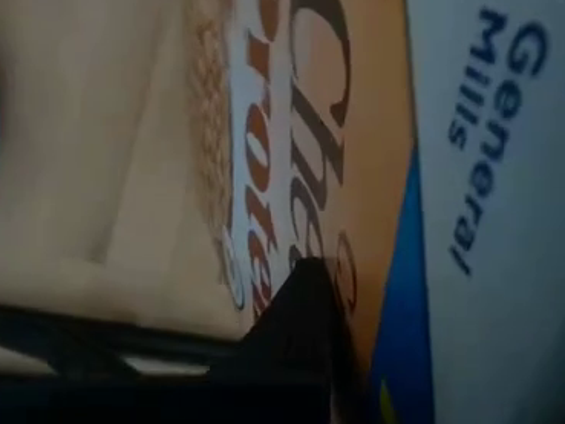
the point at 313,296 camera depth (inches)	3.3
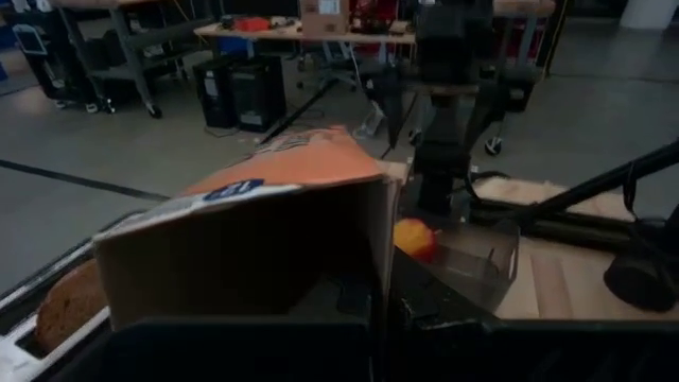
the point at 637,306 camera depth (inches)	18.5
